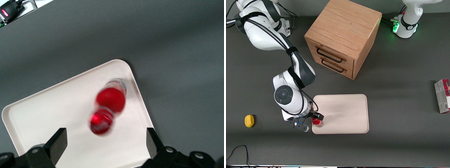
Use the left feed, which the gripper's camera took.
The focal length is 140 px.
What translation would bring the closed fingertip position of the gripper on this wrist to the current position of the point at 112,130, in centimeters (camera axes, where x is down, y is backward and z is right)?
(6.3, -18.2, 0.6)

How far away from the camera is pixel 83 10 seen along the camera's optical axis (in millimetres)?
313

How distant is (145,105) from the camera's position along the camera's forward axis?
1.052ft

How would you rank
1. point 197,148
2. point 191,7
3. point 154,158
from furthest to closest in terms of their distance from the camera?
1. point 197,148
2. point 191,7
3. point 154,158

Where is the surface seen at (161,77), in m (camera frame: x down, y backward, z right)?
(-0.016, -0.309, 0.109)

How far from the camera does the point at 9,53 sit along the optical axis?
0.35m

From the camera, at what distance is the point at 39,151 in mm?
99

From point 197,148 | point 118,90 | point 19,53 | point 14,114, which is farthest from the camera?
point 14,114

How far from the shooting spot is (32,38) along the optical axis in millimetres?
336

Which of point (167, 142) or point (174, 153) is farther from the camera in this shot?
point (167, 142)

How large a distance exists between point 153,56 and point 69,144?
0.31 metres

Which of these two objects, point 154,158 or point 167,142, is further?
point 167,142

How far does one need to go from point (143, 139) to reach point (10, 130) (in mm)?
360

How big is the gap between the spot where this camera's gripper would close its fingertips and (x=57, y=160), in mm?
55

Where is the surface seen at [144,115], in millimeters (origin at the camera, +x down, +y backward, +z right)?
(76, -322, 73)

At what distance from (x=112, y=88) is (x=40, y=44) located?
239 millimetres

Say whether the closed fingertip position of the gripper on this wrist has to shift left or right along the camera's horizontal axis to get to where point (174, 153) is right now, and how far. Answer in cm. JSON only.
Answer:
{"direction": "right", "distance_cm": 5.1}

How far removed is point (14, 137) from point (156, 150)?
422 millimetres

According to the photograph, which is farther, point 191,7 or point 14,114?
point 14,114

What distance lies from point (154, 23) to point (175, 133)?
0.26m

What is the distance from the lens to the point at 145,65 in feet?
1.02

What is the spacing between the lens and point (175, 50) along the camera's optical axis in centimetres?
29.9

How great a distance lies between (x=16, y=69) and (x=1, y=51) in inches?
2.40

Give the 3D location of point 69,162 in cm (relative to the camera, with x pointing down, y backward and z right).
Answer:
(21.4, -36.2, -12.0)

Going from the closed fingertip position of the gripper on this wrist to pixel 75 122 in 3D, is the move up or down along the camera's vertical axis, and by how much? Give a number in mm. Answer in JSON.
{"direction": "down", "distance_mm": 47}

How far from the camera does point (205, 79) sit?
0.978 ft

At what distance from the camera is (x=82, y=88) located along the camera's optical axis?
0.34 m
